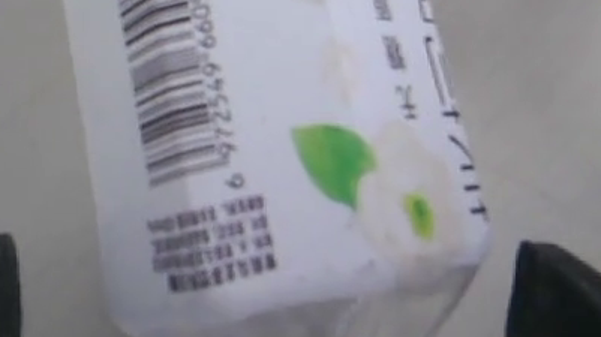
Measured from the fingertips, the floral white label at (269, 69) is 0.039 metres away.
